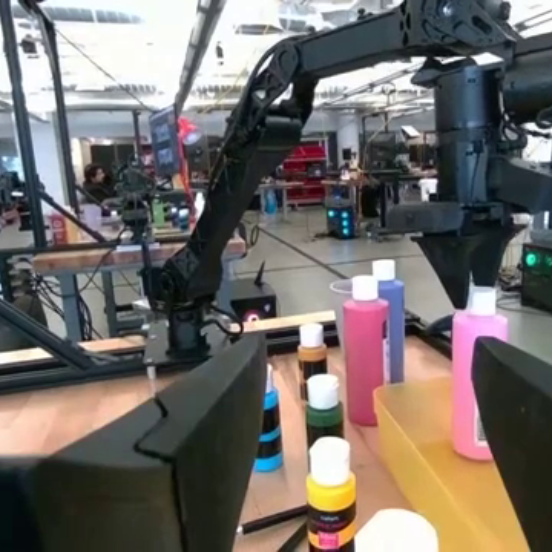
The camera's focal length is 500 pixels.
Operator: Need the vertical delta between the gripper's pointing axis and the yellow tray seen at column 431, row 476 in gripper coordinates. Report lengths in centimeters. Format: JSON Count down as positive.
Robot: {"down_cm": 20.4}
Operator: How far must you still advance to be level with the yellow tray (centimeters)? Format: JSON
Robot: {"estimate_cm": 18.4}
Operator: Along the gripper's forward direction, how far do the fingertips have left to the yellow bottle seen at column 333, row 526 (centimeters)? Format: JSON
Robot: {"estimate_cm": 15.3}
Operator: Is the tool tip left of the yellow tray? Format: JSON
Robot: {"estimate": true}
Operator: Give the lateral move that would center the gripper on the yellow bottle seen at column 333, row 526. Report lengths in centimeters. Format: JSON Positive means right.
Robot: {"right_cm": -0.8}
